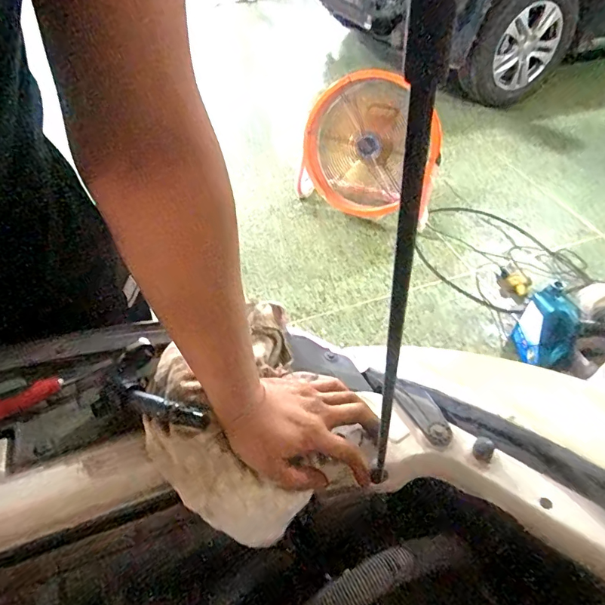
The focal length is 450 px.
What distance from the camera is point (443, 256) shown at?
5.705 ft

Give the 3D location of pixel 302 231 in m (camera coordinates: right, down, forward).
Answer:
(0.002, -0.288, 1.804)

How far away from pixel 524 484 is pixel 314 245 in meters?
1.375

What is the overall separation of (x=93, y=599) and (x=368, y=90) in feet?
5.552

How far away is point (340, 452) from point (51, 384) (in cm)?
33.6

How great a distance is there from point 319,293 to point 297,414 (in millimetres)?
1161

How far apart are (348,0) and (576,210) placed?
158.5 centimetres

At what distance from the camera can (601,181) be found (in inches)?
80.71

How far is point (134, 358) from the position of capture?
0.547 m

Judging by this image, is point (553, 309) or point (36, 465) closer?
point (36, 465)

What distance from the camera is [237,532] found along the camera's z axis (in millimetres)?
461

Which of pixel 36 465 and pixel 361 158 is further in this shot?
pixel 361 158

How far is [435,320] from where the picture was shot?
1558 mm

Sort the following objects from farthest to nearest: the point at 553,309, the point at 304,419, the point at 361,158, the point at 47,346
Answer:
the point at 361,158
the point at 553,309
the point at 47,346
the point at 304,419

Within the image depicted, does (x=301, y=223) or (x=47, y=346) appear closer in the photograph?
(x=47, y=346)

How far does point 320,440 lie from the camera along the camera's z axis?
0.437m

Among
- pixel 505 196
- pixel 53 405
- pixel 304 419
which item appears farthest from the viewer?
pixel 505 196

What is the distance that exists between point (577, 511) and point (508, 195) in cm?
185.3

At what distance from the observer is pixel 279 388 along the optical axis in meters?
0.481

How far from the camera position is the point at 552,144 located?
7.736 ft

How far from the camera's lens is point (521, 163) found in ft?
6.713

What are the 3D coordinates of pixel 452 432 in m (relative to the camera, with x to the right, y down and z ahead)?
(0.166, 0.144, 0.495)

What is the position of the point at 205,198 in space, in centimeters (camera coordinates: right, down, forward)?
(-6.6, -7.1, 30.6)
